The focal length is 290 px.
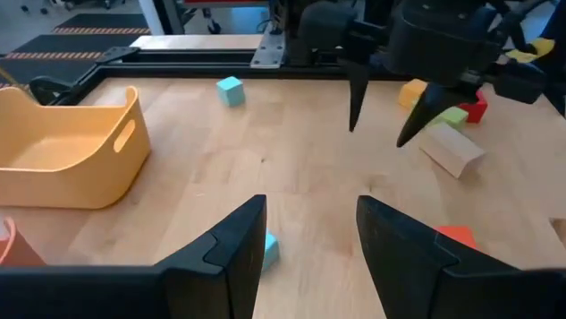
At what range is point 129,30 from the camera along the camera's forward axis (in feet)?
10.057

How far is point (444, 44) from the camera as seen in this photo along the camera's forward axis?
0.164 metres

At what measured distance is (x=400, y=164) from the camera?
0.339m

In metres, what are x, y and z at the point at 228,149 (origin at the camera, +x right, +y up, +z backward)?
(-0.071, 0.013, -0.376)

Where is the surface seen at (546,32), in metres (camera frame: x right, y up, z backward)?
(0.366, 0.176, -0.398)

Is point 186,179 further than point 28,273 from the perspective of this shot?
Yes

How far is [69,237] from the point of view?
11.74 inches

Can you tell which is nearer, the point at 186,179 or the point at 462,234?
the point at 462,234

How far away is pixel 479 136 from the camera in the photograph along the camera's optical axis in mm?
363

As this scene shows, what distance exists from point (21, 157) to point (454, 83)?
19.71 inches

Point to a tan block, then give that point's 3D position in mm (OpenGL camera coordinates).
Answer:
[450, 150], at (187, 10, -320)

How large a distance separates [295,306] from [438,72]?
20.3cm

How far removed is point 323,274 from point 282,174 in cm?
12.6

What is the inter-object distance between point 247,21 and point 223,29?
240mm

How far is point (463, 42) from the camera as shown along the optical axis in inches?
6.31

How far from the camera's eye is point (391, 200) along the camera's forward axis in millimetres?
304

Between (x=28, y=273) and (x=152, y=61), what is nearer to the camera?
(x=28, y=273)

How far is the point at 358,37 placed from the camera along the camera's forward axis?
0.757 feet
